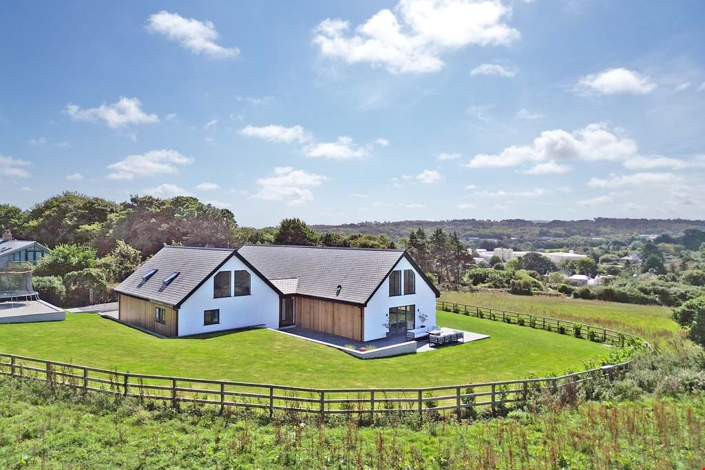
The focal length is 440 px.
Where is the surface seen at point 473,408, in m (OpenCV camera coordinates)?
(3.46, 4.96, 12.49)

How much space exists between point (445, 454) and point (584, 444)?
3.17m

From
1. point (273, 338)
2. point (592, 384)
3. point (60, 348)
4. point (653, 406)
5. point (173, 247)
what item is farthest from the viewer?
point (173, 247)

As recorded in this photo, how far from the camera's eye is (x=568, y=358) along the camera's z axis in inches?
850

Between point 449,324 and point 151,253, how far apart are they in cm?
3906

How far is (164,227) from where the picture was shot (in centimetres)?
5447

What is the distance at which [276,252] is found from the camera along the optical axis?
3447cm

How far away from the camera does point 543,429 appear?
35.4 ft

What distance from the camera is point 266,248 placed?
36.3 m

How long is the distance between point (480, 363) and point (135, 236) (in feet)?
154

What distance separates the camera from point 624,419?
11195 mm

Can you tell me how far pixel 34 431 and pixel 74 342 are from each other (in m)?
11.4

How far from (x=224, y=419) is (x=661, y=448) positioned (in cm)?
1004

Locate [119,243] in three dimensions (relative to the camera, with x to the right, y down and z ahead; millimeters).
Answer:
(-23261, 859, 43562)

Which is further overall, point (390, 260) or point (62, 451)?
point (390, 260)

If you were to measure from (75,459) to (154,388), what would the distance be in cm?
279

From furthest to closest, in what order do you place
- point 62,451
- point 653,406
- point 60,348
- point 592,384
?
point 60,348, point 592,384, point 653,406, point 62,451

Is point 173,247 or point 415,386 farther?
point 173,247

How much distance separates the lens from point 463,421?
1176 centimetres

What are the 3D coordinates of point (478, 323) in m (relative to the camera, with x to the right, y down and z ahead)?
(9.01, 6.31, 31.14)

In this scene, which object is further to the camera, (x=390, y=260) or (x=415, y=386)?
(x=390, y=260)

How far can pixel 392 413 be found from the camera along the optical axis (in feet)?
38.0

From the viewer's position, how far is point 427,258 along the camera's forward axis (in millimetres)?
79188
